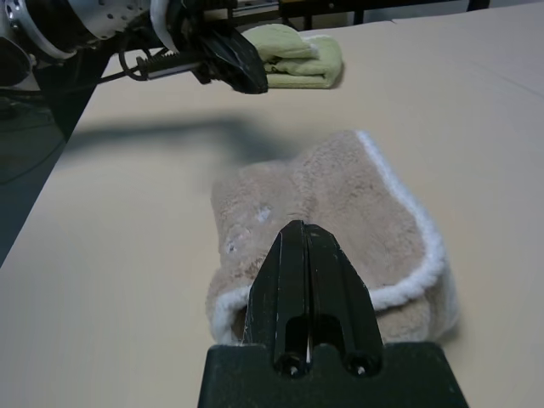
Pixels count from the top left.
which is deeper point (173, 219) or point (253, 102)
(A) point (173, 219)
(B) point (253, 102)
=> B
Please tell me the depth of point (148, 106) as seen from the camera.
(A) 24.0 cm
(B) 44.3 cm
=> B
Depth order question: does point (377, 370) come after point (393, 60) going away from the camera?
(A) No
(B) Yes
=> A
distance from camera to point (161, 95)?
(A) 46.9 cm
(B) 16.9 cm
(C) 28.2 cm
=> A
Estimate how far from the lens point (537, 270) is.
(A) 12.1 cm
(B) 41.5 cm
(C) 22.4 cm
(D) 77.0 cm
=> C
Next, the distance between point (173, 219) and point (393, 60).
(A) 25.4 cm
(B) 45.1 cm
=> B
